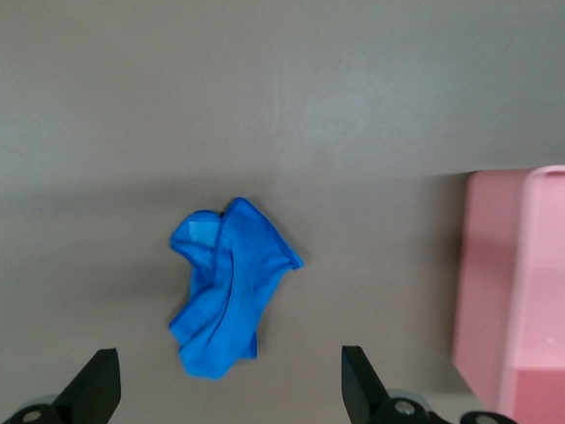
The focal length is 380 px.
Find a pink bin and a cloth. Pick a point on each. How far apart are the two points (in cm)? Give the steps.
Pink bin: pixel (509, 327), depth ≈ 31.0 cm
Cloth: pixel (237, 253), depth ≈ 37.0 cm
Difference in the image plane ≈ 23.6 cm
Depth difference = 37.0 - 31.0 = 6.0 cm
Total distance = √(difference in the image plane² + depth difference²) = √(23.6² + 6.0²) = 24.4 cm
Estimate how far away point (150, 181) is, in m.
0.384
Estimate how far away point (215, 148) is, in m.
0.377
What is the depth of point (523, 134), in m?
0.370
